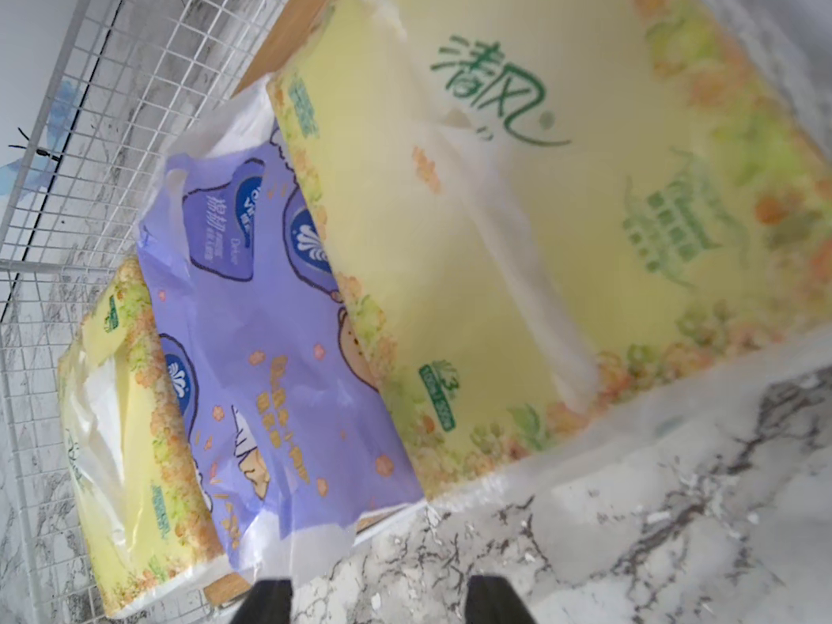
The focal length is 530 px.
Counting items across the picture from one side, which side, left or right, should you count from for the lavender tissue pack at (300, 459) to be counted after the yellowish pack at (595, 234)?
right

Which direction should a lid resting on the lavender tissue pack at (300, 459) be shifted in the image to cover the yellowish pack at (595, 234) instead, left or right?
right

